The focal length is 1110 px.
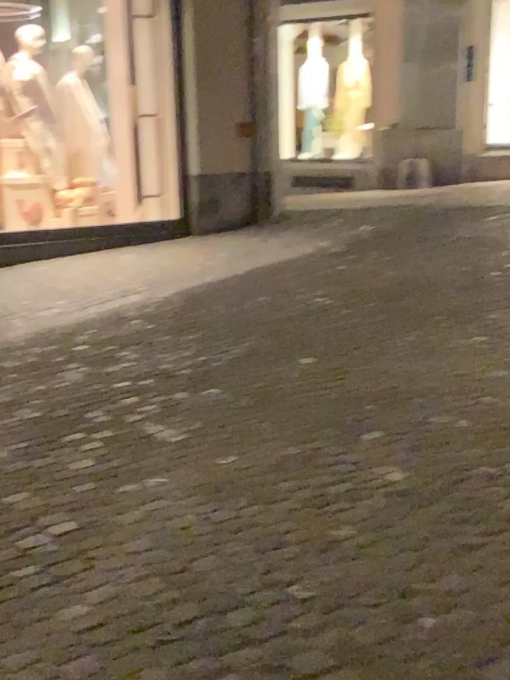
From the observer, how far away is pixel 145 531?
3458mm

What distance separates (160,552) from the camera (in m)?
3.28

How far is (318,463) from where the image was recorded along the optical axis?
12.8 feet

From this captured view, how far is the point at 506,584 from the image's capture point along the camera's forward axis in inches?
110

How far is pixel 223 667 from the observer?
2562mm

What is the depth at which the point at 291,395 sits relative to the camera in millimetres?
4788

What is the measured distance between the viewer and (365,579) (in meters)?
2.94
